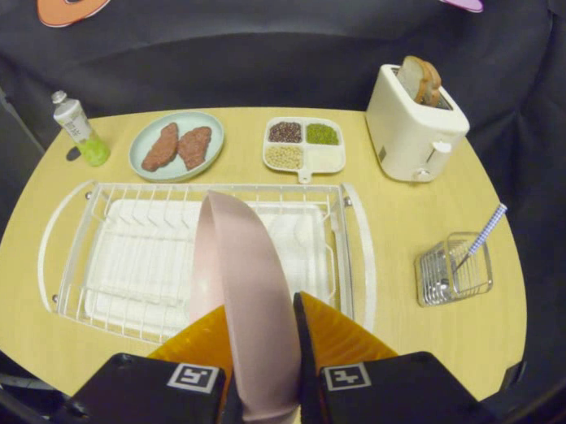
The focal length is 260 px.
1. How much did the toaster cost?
I can't tell the toaster's price from the photo.
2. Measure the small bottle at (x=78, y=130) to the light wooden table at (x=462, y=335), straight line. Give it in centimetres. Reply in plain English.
Somewhere around 83.1cm.
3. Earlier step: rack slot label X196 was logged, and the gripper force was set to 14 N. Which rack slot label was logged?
The logged rack slot label was X196.
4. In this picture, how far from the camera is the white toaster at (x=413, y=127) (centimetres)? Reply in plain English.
About 36.3cm from the camera.
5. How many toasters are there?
There is one toaster.
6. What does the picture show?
A gripper holds a pale pink object over a white dish rack on a light wooden table, with a toaster, a bottle, a wire basket and dishes of food around it.
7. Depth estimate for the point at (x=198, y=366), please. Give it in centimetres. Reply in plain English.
The depth is 6.9cm.
